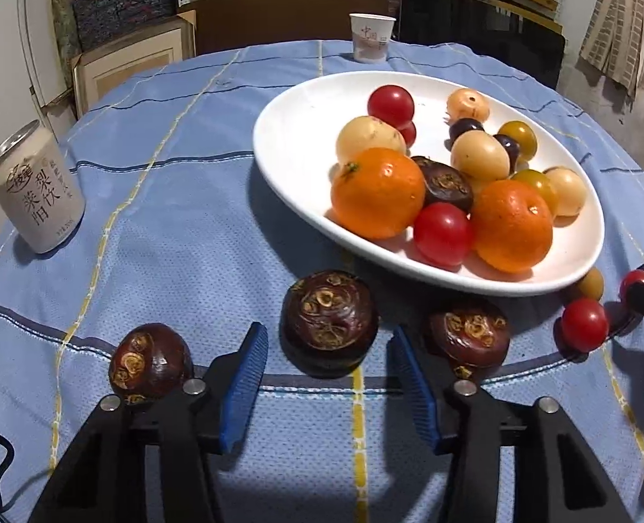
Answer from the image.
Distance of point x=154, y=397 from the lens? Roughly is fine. 9 centimeters.
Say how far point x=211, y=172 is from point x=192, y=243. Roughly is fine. 7 centimeters.
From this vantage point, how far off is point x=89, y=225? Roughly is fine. 17 centimeters.
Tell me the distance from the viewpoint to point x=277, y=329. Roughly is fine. 13 centimeters.
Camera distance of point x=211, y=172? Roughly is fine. 20 centimeters.
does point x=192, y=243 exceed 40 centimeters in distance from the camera No.
